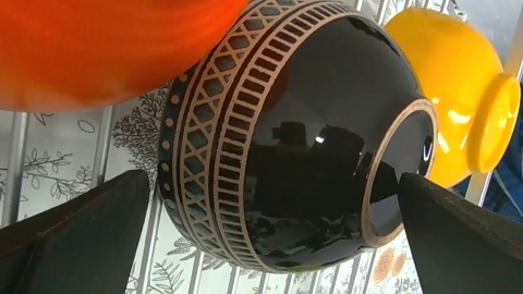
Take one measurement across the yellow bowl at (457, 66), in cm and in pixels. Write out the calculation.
Actual size ≈ 8.6 cm
Opposite edges: (439, 14), (486, 171)
Apparent size = √((486 - 439)² + (171 - 14)²) = 164 px
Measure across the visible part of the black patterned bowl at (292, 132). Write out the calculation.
Actual size ≈ 9.2 cm
Opposite edges: (236, 264), (355, 12)
Apparent size = √((355 - 236)² + (264 - 12)²) = 279 px
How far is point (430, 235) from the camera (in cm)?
12.1
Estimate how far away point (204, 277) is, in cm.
24.2
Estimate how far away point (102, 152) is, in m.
0.176
